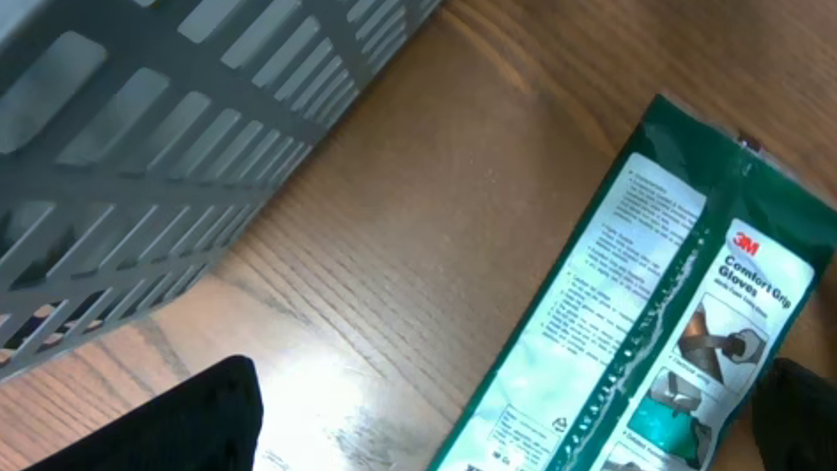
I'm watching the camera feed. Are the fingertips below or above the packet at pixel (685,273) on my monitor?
below
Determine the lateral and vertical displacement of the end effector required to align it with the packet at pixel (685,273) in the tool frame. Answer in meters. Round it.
right by 0.10 m and down by 0.12 m
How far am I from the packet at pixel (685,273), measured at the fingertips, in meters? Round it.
roughly 0.26 m
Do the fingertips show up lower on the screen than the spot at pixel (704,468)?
no
